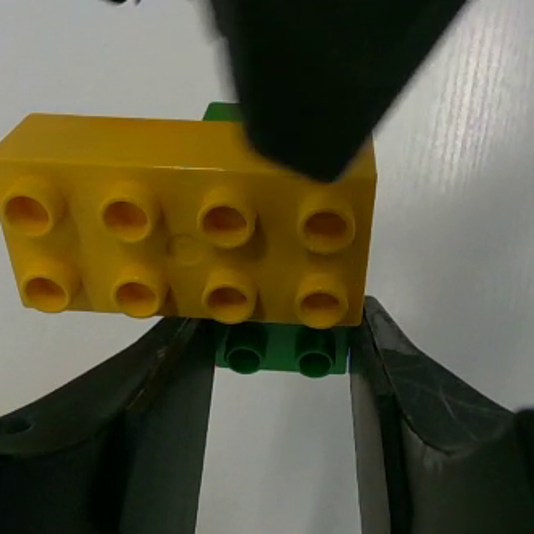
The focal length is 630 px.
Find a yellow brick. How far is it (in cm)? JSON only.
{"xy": [133, 216], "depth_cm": 10.3}
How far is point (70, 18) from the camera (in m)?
0.415
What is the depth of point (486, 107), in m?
0.344
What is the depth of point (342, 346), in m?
0.134
